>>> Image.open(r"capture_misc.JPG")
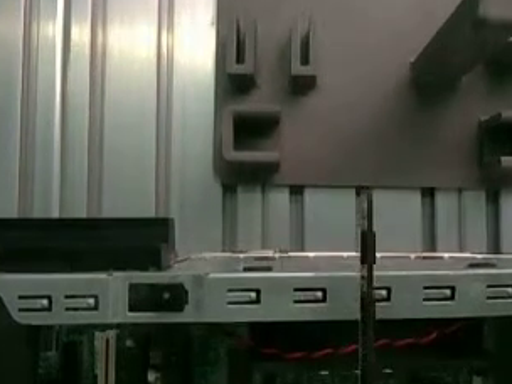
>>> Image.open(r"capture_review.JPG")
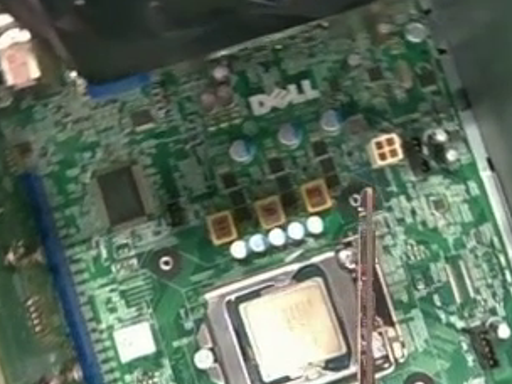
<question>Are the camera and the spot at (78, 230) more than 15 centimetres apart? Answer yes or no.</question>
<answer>Yes.</answer>
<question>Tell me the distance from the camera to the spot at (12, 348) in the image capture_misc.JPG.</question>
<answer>33.8 centimetres.</answer>
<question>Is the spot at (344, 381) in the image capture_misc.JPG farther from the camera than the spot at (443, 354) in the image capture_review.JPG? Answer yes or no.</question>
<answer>Yes.</answer>
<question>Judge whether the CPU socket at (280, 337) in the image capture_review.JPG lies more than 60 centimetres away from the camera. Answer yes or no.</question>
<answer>No.</answer>
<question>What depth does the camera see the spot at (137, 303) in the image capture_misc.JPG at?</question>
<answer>22.6 centimetres.</answer>
